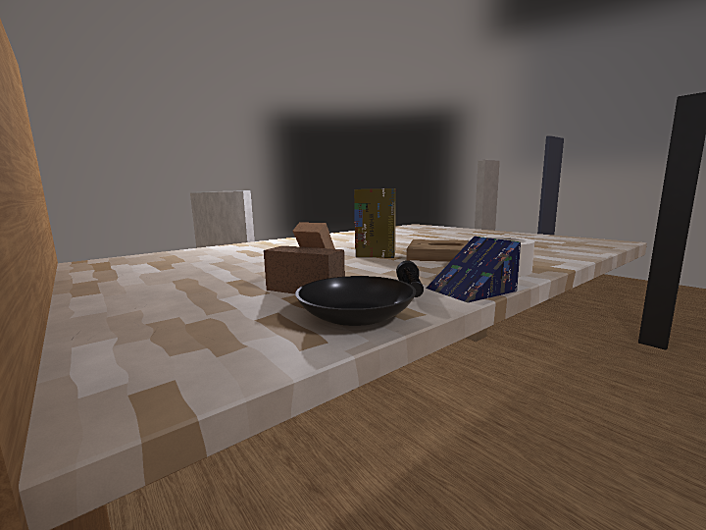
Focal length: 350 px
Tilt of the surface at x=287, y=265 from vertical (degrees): 0 deg
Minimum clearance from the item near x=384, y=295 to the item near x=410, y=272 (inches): 0.6 in
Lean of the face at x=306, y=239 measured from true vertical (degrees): 30 deg
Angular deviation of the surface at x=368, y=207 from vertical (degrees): 0 deg
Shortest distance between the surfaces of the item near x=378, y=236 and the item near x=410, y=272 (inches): 7.0 in
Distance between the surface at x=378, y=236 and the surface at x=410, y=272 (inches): 9.2 in
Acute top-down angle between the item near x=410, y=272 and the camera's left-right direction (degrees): 87 deg
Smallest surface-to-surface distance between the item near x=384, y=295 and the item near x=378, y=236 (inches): 10.3 in
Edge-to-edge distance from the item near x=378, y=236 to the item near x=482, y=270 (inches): 7.8 in
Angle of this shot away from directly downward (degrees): 78 deg
